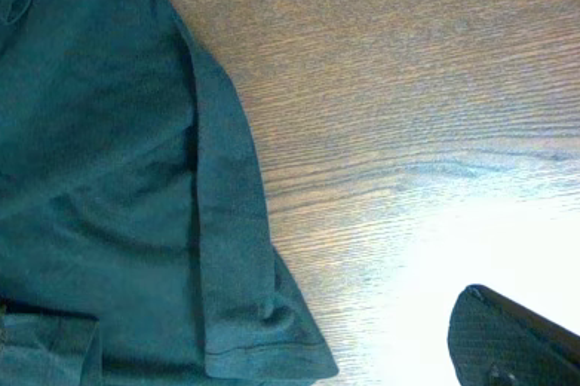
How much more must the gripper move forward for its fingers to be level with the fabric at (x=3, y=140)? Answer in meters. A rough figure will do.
About 0.22 meters, forward only.
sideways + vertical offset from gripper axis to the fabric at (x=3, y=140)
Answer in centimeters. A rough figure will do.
Move 15 centimeters to the left and 7 centimeters down.
